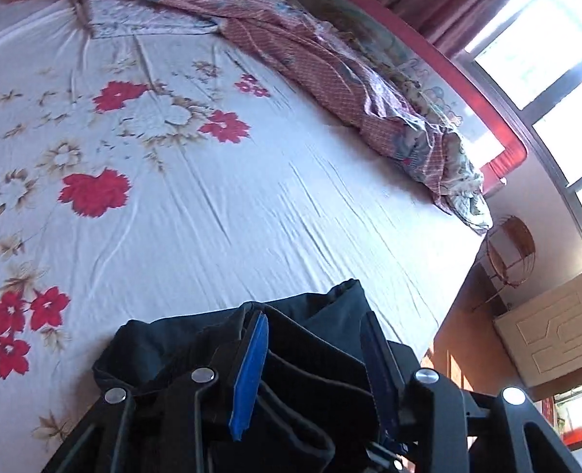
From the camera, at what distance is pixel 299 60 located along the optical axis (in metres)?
0.830

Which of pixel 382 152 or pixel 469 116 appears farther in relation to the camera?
pixel 469 116

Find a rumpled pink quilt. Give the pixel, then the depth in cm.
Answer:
(312, 54), 84.0 cm

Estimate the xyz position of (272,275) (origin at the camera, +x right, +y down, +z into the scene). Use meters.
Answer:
(-0.027, 0.056, 0.433)

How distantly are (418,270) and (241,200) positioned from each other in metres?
0.442

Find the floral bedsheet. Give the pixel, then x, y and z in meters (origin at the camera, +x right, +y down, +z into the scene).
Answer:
[224,213], at (-0.100, -0.036, 0.446)

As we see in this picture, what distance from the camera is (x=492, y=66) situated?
1.435 metres

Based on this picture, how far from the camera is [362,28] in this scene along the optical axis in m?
1.339

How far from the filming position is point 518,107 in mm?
1423

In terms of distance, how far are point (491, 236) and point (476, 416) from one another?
2149 mm

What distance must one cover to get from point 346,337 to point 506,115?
1.956 meters

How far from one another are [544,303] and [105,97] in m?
2.427

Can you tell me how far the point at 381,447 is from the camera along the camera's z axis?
17.4 centimetres

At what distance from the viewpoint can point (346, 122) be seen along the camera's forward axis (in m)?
0.838

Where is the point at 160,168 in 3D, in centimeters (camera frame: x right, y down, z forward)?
(-20.3, -10.6, 42.4)

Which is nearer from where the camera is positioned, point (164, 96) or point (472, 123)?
point (164, 96)

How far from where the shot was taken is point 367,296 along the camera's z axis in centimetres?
51.7

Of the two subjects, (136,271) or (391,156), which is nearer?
(136,271)

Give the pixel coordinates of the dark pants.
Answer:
(312,388)

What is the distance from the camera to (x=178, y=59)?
613 millimetres
